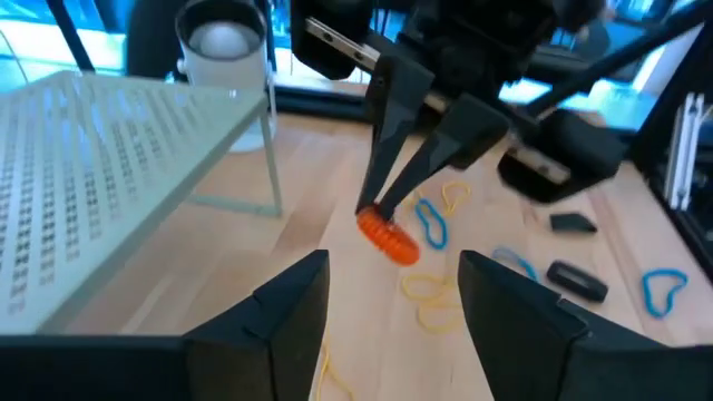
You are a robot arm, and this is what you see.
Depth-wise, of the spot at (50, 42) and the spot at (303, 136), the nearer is the spot at (303, 136).
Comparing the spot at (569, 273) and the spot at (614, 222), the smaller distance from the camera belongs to the spot at (569, 273).
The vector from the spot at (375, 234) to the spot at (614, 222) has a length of 0.428 m.
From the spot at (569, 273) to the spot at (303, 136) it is 0.416 m.
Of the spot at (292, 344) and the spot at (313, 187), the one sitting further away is the spot at (313, 187).
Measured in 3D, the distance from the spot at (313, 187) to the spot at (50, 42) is 3.537 m.
